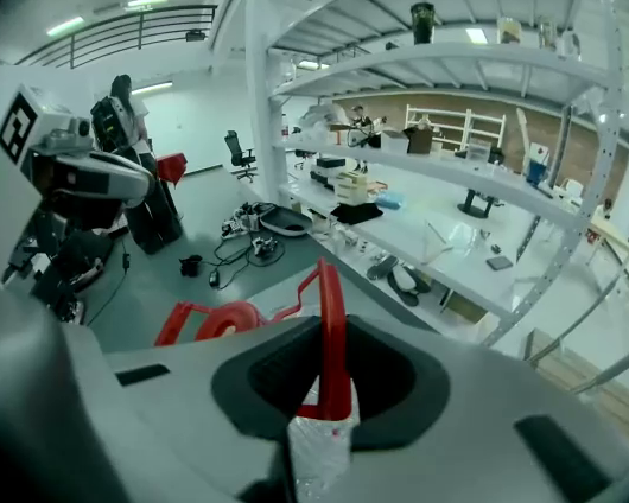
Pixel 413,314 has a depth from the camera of 2.7 feet.
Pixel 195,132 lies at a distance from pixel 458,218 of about 19.6 feet.
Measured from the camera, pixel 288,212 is 5.3 feet away.
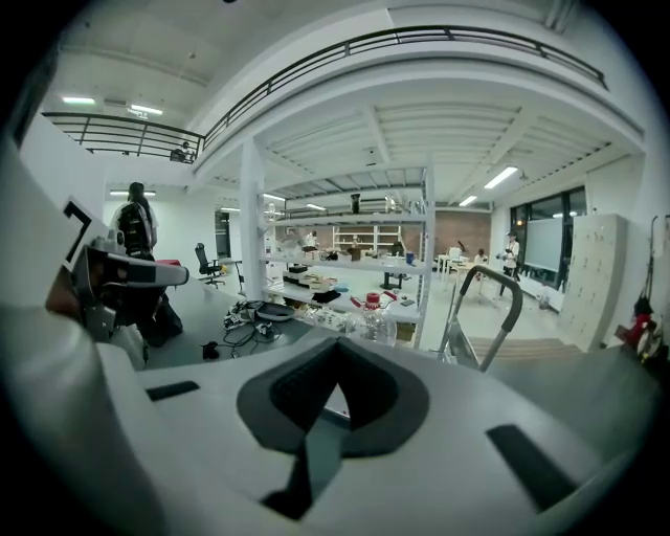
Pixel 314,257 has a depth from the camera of 5.3 feet.
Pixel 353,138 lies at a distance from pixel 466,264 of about 10.9 feet.
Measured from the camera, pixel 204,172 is 7.8 feet away.
